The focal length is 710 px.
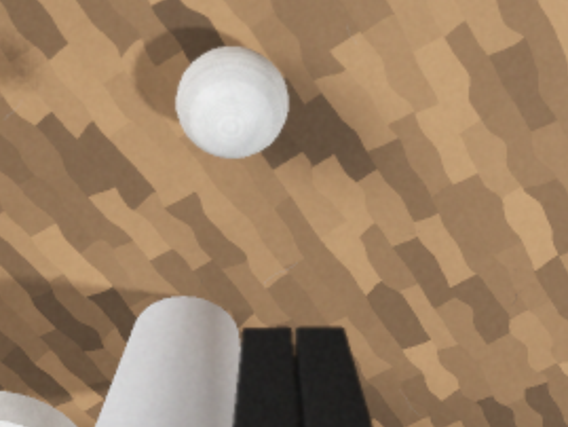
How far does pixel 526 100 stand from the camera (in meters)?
0.274

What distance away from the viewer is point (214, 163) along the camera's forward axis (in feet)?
0.935

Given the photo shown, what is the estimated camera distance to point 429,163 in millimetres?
288

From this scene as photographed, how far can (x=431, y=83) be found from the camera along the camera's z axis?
0.882 ft

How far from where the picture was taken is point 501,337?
0.341 m

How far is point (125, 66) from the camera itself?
0.854ft

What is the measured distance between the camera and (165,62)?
26.0 cm
